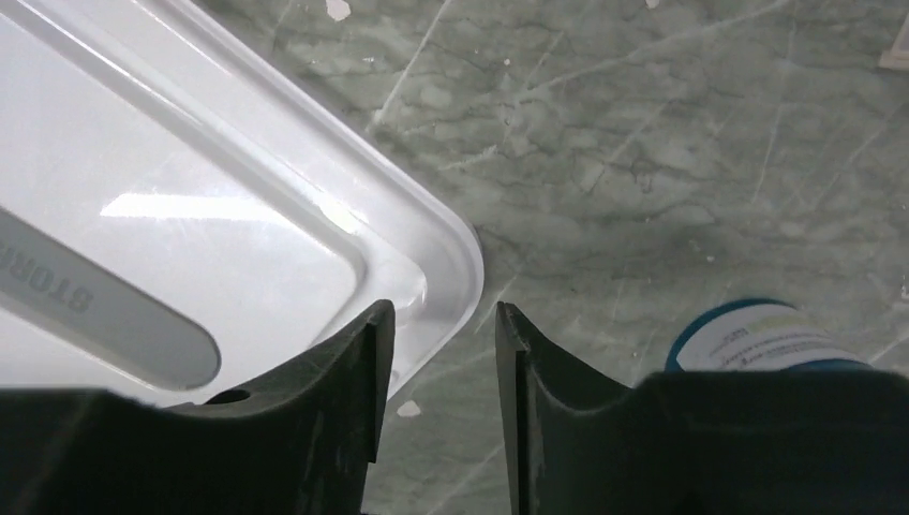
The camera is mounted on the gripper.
> Would pushing the white lid near (214, 193) toward the gripper mean moving it rightward in the camera's view?
yes
> Suppose the white lid near (214, 193) stays put and the gripper edges right from the camera's view. Does the gap between them shrink?
no
